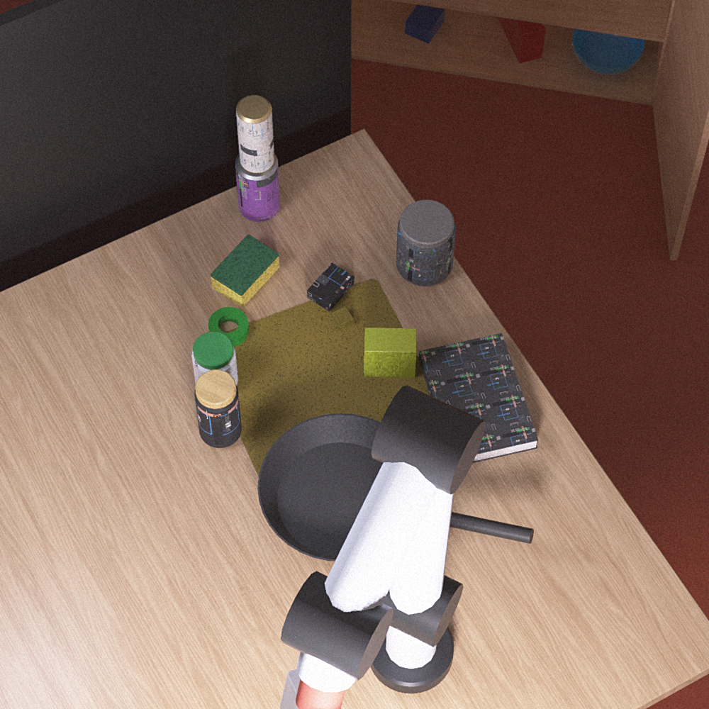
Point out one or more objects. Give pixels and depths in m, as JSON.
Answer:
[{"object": "jar", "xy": [218, 408], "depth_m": 2.840}, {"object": "box", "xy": [330, 286], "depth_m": 3.062}]

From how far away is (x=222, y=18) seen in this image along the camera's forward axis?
293.8 centimetres

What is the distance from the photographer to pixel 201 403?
2.841m

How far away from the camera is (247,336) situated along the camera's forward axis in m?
3.041

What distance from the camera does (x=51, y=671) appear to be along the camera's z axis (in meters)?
2.763

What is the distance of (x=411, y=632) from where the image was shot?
8.479 ft

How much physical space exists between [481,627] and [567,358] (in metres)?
1.220

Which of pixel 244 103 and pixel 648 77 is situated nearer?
pixel 244 103

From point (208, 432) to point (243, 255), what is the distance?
1.050 feet

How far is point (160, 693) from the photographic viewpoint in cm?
274.8

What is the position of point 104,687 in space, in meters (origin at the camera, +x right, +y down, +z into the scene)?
(-0.348, 0.463, 2.752)

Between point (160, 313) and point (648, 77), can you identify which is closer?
point (160, 313)

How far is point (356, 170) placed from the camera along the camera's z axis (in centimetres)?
320.2

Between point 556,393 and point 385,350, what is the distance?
3.342ft

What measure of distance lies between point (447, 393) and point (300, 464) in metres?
0.243

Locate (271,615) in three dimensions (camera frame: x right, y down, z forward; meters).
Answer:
(-0.118, 0.370, 2.808)

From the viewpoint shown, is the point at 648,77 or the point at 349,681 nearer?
the point at 349,681

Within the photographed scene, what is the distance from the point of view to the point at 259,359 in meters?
3.020
